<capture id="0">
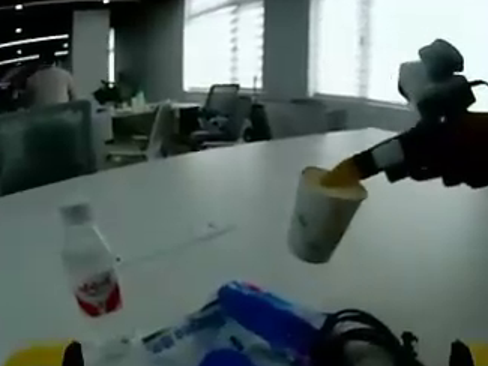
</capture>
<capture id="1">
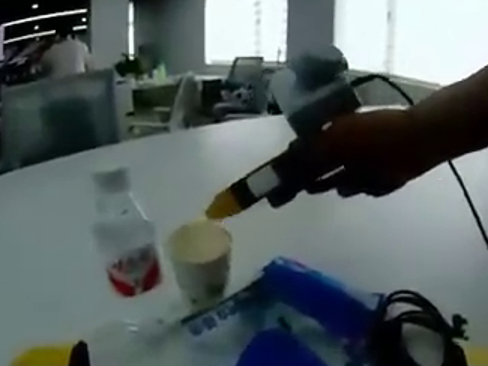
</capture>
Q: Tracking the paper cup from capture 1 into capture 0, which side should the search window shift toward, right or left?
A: Right
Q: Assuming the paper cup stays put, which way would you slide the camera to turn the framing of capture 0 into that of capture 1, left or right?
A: Right
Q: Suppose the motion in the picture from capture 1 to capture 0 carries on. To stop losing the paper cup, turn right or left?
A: Right
